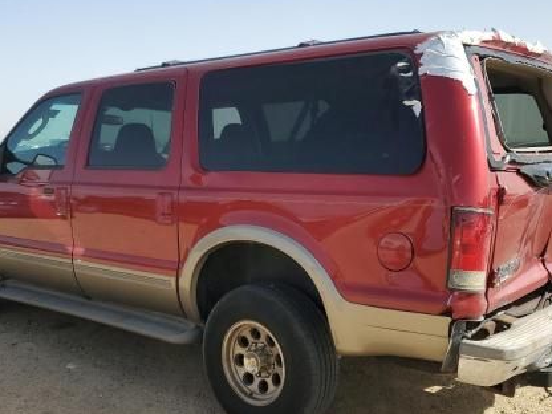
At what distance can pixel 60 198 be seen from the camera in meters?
4.34

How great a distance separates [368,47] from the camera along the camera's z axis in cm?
301

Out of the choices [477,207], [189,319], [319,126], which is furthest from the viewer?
[189,319]

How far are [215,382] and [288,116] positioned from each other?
5.10 feet

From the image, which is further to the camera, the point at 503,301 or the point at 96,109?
the point at 96,109

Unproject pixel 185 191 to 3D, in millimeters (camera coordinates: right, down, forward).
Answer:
(-531, -88, 3590)

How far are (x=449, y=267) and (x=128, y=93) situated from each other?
8.37 ft

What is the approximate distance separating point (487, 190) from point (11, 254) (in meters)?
3.74

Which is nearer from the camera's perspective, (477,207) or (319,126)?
(477,207)

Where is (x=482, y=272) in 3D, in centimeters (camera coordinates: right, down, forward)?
(89, 28, 264)

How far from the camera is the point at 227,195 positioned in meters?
3.37

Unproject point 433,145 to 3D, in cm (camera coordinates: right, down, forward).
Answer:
(68, -27, 269)

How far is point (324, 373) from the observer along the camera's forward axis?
10.1 feet

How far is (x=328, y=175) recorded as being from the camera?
3007 mm

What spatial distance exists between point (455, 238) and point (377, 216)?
0.37 m

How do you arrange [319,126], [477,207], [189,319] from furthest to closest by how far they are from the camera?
[189,319] > [319,126] > [477,207]

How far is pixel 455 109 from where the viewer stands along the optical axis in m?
2.68

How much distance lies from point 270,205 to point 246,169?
0.29 m

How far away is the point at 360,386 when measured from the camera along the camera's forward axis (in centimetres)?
402

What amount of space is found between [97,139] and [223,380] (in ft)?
6.31

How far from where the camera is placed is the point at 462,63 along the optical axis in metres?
2.78

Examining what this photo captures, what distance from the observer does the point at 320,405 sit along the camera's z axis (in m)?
3.12

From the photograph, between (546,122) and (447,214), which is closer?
(447,214)
